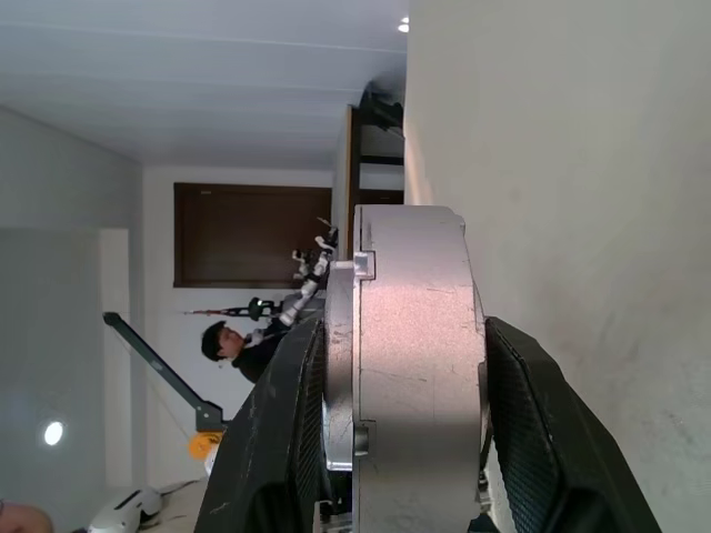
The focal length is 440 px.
Q1. which is deeper the spot at <472, 348> or the spot at <636, 493>
A. the spot at <472, 348> B. the spot at <636, 493>
A1. A

Q2. Tell me how far into the scene the spot at <311, 399> sits, measured from the camera.
A. 7.3 centimetres B. 14.7 centimetres
A2. A

Q3. Which is the more faraway one, the spot at <406, 232> or the spot at <600, 347>?
A. the spot at <406, 232> B. the spot at <600, 347>
A3. B

Q4. Straight-line distance, the spot at <636, 493> to the spot at <660, 414>?
A. 15.3 centimetres B. 24.6 centimetres
A4. A

Q5. Distance of the spot at <669, 349> from the lens?
A. 25.7 centimetres B. 17.4 centimetres
A5. B

Q6. The spot at <660, 414> is how far from the camera?
A. 12.5 centimetres B. 8.8 centimetres C. 25.4 centimetres D. 17.8 centimetres
A6. D

Q7. How distant is the spot at <669, 349> from the spot at <311, 399>?
A. 111.8 centimetres B. 17.1 centimetres C. 59.7 centimetres D. 31.9 centimetres
A7. B

Q8. Measure how far the spot at <406, 232> and the spot at <472, 348> are from each other.
A8. 3.0 centimetres.

